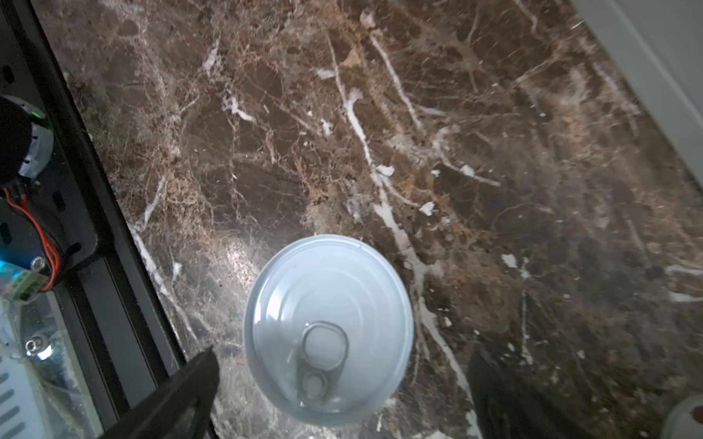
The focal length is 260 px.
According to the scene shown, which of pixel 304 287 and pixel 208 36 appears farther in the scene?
pixel 208 36

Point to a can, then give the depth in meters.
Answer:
(326,327), 0.116 meters

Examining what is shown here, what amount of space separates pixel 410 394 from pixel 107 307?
21.0cm

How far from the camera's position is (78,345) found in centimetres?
16.9

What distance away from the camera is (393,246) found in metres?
0.180

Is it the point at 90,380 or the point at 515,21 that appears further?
the point at 515,21

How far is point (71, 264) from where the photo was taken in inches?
6.70

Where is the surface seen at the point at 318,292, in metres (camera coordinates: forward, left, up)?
(0.118, 0.015, -0.031)

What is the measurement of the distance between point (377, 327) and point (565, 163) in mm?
179

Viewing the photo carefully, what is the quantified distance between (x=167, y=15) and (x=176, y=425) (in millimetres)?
272

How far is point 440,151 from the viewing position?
190mm

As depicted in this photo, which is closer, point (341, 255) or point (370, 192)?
point (341, 255)

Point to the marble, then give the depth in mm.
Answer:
(496, 146), 190 mm

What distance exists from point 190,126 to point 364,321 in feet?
0.611

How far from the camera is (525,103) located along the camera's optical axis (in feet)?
0.639

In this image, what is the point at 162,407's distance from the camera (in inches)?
2.60

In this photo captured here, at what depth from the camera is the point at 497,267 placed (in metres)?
0.178

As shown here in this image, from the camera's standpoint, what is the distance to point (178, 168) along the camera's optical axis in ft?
0.621

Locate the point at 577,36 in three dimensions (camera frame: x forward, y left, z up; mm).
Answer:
(203, -175, 133)
